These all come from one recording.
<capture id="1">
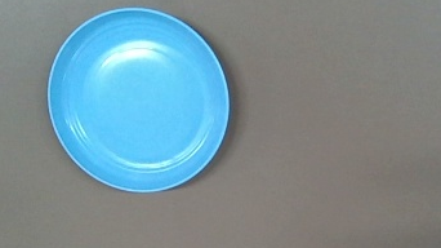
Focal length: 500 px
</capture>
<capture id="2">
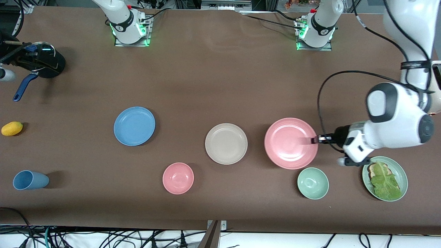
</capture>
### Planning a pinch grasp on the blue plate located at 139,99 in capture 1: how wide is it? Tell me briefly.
About 20.1 centimeters across.

